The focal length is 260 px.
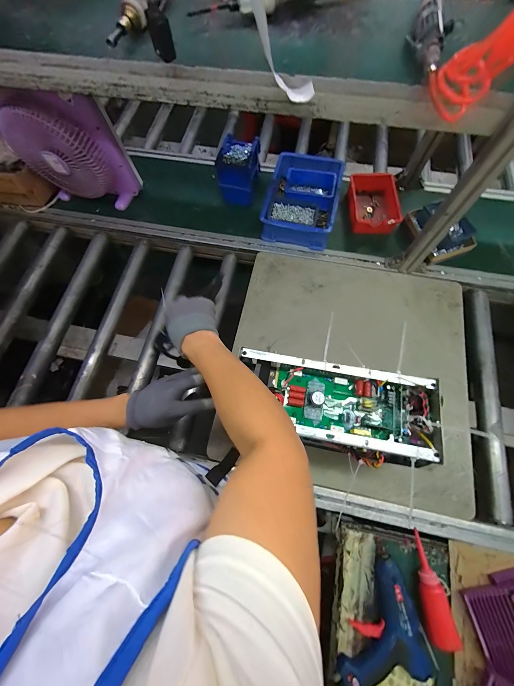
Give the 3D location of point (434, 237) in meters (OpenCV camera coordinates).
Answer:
(0.434, -0.258, 0.636)

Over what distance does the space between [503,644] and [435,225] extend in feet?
2.640

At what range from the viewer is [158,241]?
0.866 meters

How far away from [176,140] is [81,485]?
1.507 metres

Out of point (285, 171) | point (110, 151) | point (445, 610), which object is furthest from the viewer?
point (285, 171)

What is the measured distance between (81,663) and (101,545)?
56 millimetres

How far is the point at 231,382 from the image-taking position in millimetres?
312

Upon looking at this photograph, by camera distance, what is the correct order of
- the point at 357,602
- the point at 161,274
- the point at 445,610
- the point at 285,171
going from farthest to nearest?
1. the point at 161,274
2. the point at 285,171
3. the point at 357,602
4. the point at 445,610

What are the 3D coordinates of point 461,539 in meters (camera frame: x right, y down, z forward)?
(0.424, 0.406, 0.539)

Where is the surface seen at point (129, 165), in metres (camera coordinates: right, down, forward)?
(-0.389, -0.542, 0.794)

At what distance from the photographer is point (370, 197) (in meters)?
0.876

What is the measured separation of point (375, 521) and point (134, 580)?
0.583 metres

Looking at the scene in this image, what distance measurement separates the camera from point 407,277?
2.499ft

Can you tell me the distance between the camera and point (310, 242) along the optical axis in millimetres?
804

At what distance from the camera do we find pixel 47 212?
0.876m

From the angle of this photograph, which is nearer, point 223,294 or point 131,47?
point 131,47

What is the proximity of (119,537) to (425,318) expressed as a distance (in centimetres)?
78.7

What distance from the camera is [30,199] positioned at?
2.826 ft

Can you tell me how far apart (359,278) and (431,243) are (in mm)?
187

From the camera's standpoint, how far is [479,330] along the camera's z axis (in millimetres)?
741

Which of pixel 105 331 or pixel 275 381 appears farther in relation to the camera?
pixel 105 331

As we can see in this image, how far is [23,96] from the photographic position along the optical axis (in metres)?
0.605

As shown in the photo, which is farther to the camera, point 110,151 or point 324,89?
point 110,151
